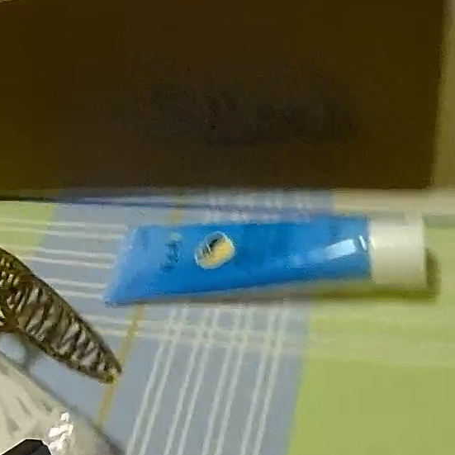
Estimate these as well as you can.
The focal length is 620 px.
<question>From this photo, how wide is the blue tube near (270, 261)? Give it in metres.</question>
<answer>I'd say 0.034 metres.</answer>
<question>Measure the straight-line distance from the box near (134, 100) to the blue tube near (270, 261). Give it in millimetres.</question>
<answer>Approximately 92 millimetres.</answer>
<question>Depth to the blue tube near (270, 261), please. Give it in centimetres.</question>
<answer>Roughly 25.5 centimetres.</answer>
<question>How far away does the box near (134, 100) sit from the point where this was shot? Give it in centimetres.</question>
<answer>25.7 centimetres, roughly.</answer>
